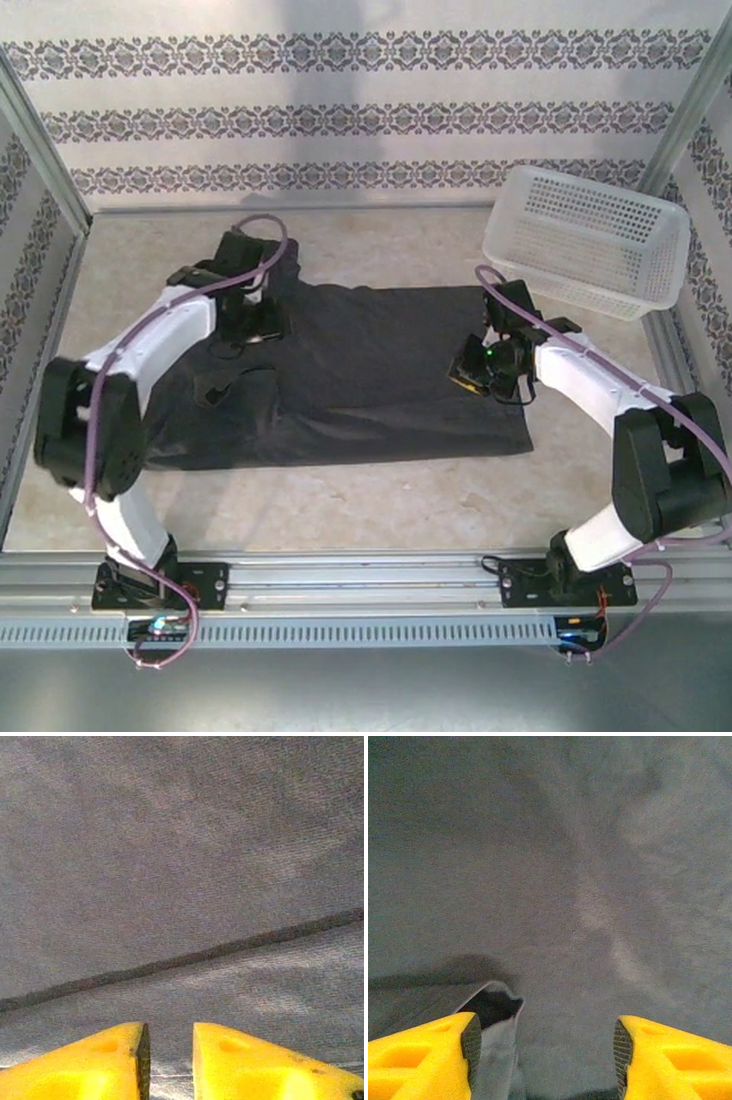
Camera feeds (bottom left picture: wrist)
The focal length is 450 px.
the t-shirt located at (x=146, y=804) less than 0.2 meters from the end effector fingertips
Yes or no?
Yes

